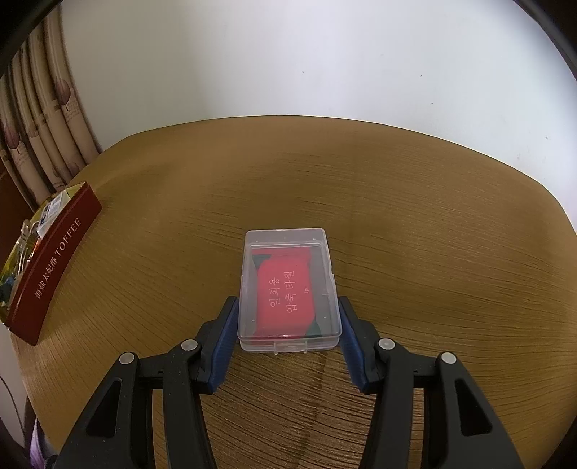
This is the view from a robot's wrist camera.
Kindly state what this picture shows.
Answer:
The picture shows a black and blue gripper positioned around a small clear case with red contents above a wooden table, with an open box at the left.
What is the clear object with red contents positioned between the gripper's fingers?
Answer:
A small transparent plastic case.
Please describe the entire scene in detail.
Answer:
A brown wooden table with a curved far edge stands before a pale wall, with a patterned curtain at the upper left. A clear plastic case containing a red item with white lettering is positioned between two black gripper fingers with blue tips. At the left edge, an open dark red box with lettering on its side holds assorted items.
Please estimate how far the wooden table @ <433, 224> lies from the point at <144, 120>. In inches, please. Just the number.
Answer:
30.4
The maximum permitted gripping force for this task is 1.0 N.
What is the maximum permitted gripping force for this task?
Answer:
1.0 N.
